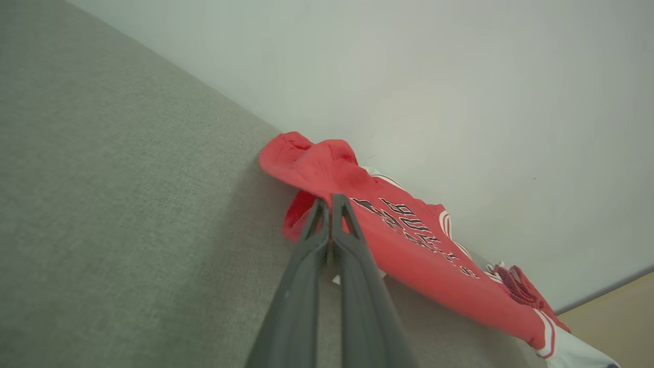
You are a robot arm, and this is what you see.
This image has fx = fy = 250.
Estimate depth: the spot at column 289, row 22. Measure in mm.

405

What's the camera's distance to the spot at column 158, row 201 (mm)?

164

From the camera, how far is the spot at column 165, row 216 (mm)?

160

Judge whether the spot at column 368, row 133 lies more than 800 millimeters away from the camera.

No

Work out how far the spot at column 103, row 291 is from the camera's viewpoint. Measure in mm.

118

